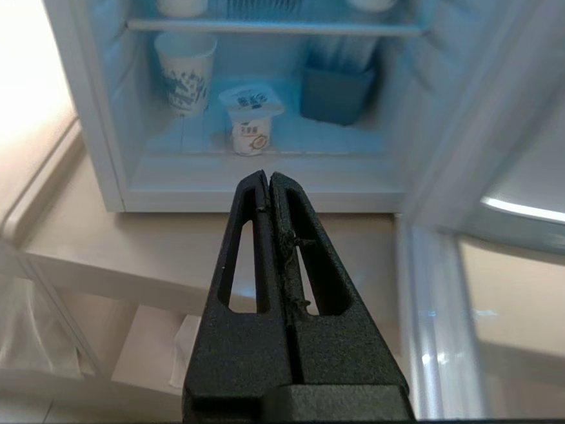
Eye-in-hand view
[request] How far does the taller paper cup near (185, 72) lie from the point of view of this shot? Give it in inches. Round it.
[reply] 19in, roughly.
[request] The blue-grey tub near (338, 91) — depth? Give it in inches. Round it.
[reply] Looks like 21in.
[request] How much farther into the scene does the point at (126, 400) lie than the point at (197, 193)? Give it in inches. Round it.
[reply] Close to 18in.
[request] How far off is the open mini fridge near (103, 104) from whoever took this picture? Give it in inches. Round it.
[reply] About 15in.
